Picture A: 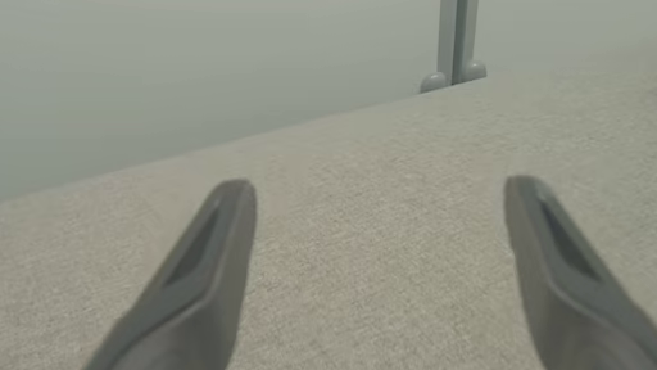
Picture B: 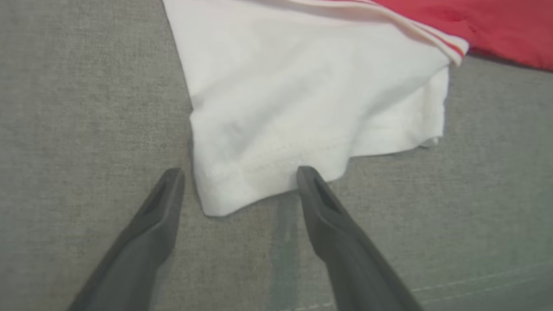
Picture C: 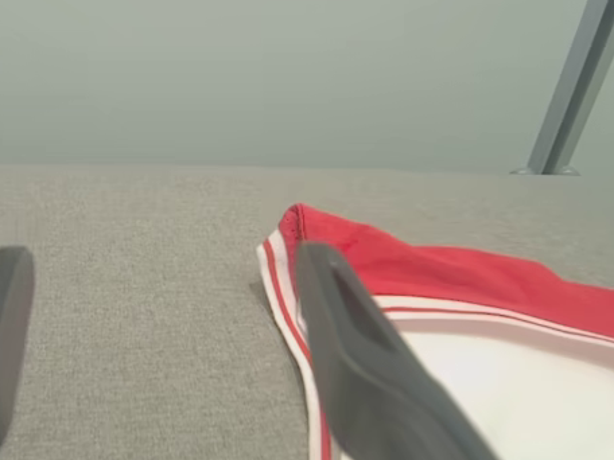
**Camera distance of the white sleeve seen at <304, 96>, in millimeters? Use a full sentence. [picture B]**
The distance between the camera and the white sleeve seen at <304, 96> comes out to 124 mm.

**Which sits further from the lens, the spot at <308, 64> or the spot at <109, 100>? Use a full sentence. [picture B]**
As for the spot at <109, 100> and the spot at <308, 64>, the farther away is the spot at <308, 64>.

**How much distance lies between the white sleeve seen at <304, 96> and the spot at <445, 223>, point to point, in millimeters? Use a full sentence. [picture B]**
The actual distance between the white sleeve seen at <304, 96> and the spot at <445, 223> is close to 85 mm.

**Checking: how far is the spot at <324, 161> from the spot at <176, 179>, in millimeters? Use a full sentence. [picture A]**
The 3D distance between the spot at <324, 161> and the spot at <176, 179> comes to 78 mm.

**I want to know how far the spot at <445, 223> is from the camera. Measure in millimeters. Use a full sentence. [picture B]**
The range from the camera to the spot at <445, 223> is 134 mm.

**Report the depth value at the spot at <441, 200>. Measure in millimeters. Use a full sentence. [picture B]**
The camera is separated from the spot at <441, 200> by 137 mm.

